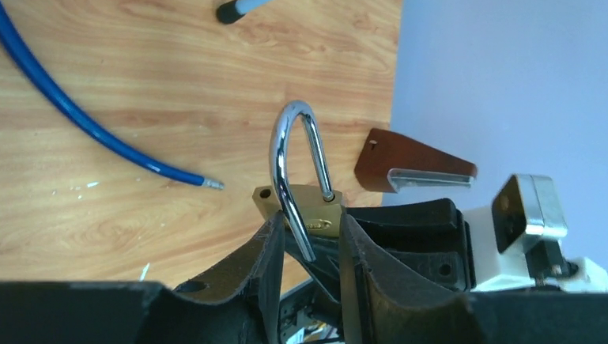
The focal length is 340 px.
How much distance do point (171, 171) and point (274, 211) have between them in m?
0.162

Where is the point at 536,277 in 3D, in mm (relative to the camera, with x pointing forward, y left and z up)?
(196, -139, -63)

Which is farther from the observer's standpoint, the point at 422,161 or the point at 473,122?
the point at 473,122

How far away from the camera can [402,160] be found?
60.4cm

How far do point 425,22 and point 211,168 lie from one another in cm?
58.6

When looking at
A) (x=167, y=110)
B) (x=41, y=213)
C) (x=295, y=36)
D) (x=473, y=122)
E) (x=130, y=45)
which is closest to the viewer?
(x=41, y=213)

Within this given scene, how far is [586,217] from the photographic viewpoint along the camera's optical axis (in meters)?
0.589

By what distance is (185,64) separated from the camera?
13.24 inches

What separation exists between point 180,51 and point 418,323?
34.2cm

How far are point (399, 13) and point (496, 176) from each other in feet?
1.246

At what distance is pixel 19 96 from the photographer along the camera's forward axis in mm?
241

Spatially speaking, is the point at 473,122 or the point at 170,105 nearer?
the point at 170,105

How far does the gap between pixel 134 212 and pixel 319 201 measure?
0.202 metres

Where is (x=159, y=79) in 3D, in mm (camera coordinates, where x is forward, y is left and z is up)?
(318, 132, 84)

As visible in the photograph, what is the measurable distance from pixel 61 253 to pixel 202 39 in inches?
9.02

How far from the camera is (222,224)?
0.405m

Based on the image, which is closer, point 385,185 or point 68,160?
point 68,160

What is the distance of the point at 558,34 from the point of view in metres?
0.587

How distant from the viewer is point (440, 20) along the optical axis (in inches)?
27.65

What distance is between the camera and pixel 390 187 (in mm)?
636

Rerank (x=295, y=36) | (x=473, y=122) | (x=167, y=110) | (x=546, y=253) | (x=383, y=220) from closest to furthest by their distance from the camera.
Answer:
(x=546, y=253)
(x=383, y=220)
(x=167, y=110)
(x=295, y=36)
(x=473, y=122)

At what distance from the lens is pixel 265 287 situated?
3.09 inches

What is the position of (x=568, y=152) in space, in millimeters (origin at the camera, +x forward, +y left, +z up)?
(595, -478, 36)
